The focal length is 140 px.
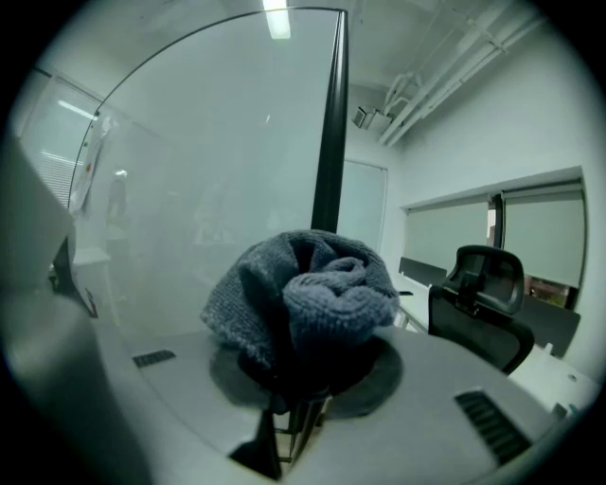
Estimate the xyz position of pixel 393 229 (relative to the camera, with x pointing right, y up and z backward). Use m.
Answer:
(1.283, 0.206, -1.952)

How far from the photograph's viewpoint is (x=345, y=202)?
1981mm

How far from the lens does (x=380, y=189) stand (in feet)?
6.385

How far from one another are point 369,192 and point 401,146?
1100mm

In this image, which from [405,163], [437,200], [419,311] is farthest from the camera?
[405,163]

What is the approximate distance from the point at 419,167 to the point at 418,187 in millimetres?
294

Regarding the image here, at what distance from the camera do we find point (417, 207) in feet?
5.676

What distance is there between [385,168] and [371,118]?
0.818 metres

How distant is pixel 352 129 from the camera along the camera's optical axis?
1.947 meters

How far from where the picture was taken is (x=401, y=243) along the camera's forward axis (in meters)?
1.942

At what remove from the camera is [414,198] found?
65.47 inches

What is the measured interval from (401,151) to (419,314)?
2440 millimetres

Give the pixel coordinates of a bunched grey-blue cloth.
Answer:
(304, 295)

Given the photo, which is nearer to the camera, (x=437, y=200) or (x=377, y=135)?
(x=437, y=200)

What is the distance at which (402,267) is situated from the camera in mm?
1805

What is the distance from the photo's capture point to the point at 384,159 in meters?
1.925

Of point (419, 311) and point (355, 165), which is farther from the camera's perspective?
point (355, 165)

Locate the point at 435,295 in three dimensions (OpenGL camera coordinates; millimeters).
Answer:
(615, -249, -533)
